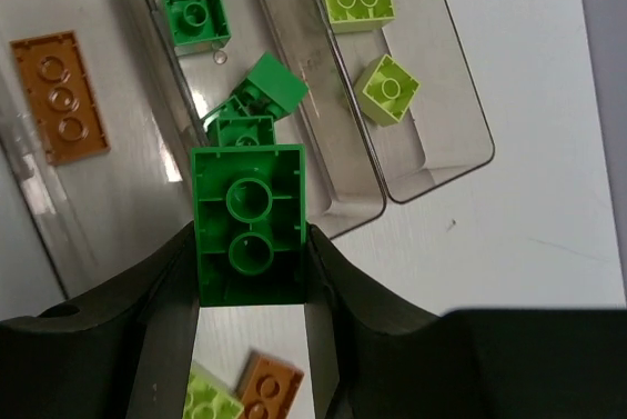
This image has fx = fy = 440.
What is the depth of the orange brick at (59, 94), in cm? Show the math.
Actual size ≈ 6.4 cm
Opposite edges: (42, 37), (79, 158)
Size in pixels = sqrt((79 - 42)^2 + (158 - 37)^2) = 127 px
Depth = focal length * actual size / size in pixels = 440 * 6.4 / 127 = 22.2 cm
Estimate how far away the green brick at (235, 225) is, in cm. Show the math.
Actual size ≈ 3.1 cm
Opposite edges: (196, 227), (304, 223)
Size in pixels = sqrt((304 - 196)^2 + (227 - 223)^2) = 108 px
Depth = focal length * actual size / size in pixels = 440 * 3.1 / 108 = 12.6 cm
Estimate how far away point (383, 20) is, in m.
0.274
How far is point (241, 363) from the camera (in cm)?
26.0
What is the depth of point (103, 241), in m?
0.237
